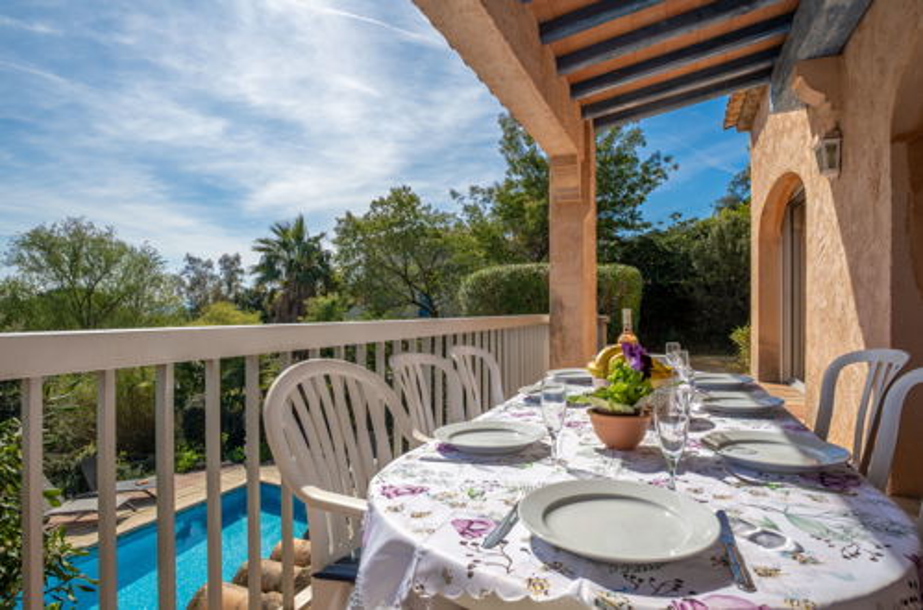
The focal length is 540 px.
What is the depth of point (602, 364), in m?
1.77
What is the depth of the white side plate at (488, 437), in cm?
130.4
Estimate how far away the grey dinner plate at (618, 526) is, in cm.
78.3
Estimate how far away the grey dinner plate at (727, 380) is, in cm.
206.1
